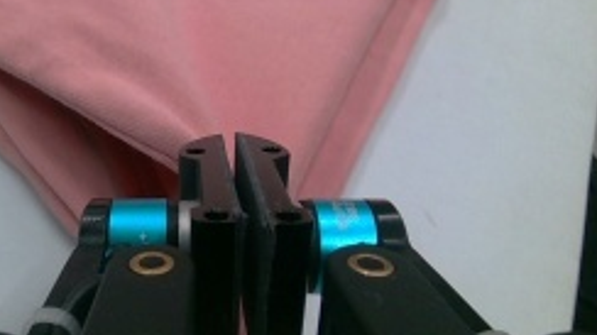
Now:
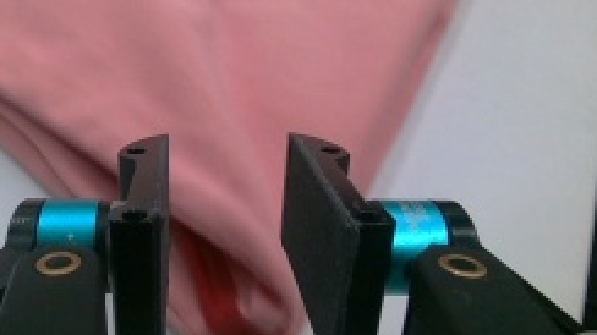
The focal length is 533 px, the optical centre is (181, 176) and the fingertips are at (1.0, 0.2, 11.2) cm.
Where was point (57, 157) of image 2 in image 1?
[14, 119]
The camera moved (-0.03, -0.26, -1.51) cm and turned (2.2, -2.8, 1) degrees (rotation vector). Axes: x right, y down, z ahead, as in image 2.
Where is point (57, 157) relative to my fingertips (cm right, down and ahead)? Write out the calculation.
Same point in image 1: (14, 119)
Lens distortion: small
Corrected for the turn = (14, 119) rotated by (-2.2, 2.8, -1) degrees = (42, 143)
Shift in x = 42 - 57 = -15 px
Pixels from centre = 42 - 181 = -139 px
Depth = (focal length * move right - pixels from centre * move ahead) / shift = (533 * (-0.03) - (-139) * (-1.51)) / (-15) = (-15.99 - 209.89) / (-15) = -225.88 / (-15) = 15.1 cm
Right of the camera = (x - centre x) * depth / focal length = (57 - 181) * 15.1 / 533 = -3.5 cm
Down from the camera = (y - centre y) * depth / focal length = (157 - 176) * 15.1 / 533 = -0.5 cm
Offset = (right, down, depth) - fingertips = (-3.5, -0.5, 15.1) - (1.0, 0.2, 11.2) = (-4.5, -0.7, 3.9) cm
Is that point where the fingertips would close? no
